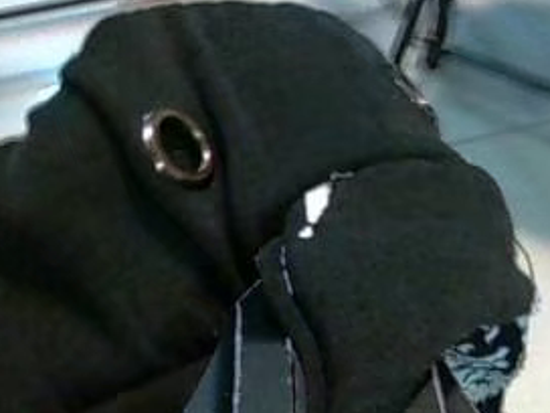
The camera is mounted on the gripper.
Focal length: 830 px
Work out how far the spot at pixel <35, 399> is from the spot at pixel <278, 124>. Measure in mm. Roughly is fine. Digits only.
59
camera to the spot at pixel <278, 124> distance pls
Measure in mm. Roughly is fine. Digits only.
116
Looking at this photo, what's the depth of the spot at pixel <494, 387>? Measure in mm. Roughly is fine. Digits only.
103
